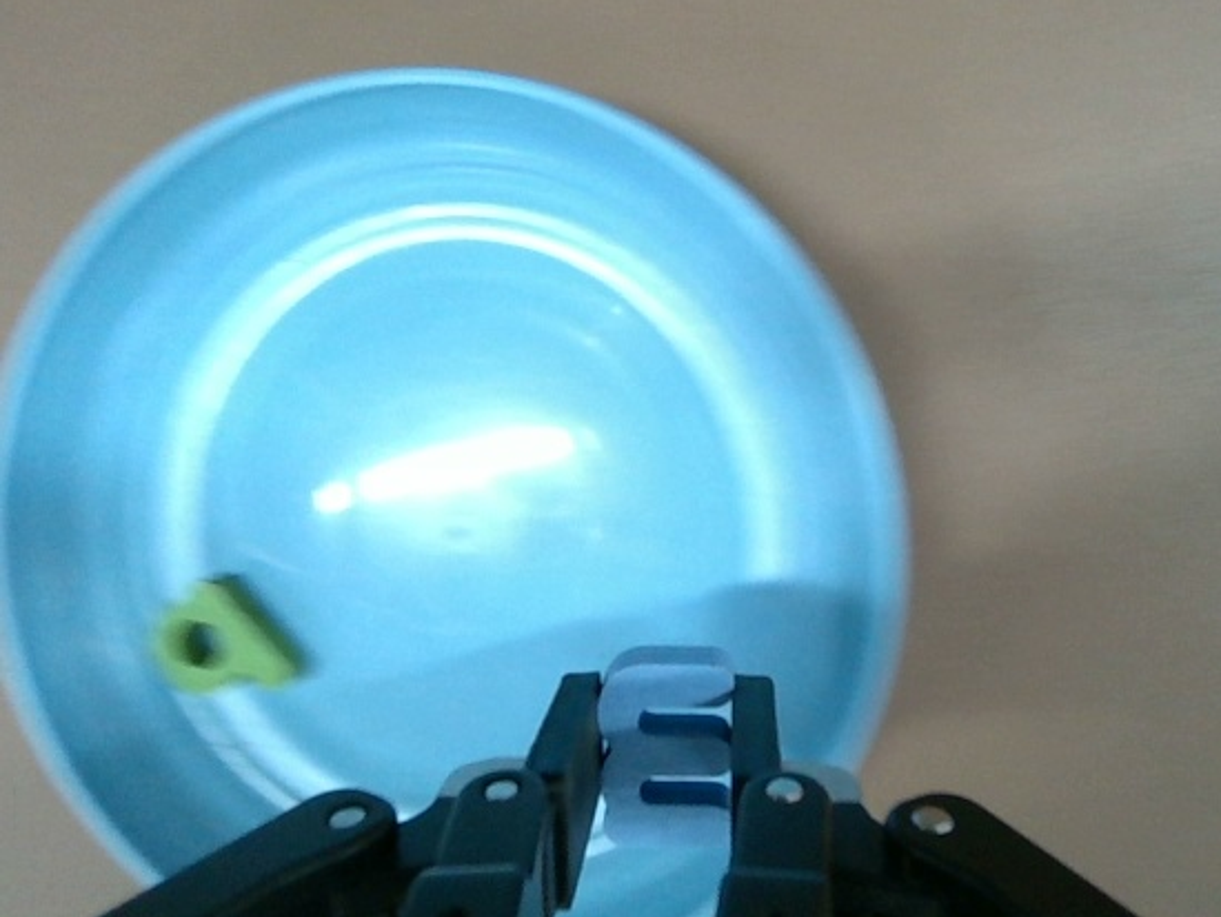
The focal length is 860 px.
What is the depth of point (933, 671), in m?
0.199
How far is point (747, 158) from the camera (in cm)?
19.6
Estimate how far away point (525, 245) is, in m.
0.194
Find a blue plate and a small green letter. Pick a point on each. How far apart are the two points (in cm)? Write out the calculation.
Blue plate: pixel (445, 445), depth ≈ 20.1 cm
Small green letter: pixel (223, 638), depth ≈ 20.3 cm
Offset across the image ≈ 7.1 cm
Depth offset = 20.3 - 20.1 = 0.2 cm
Total distance = √(offset across the image² + depth offset²) = √(7.1² + 0.2²) = 7.1 cm
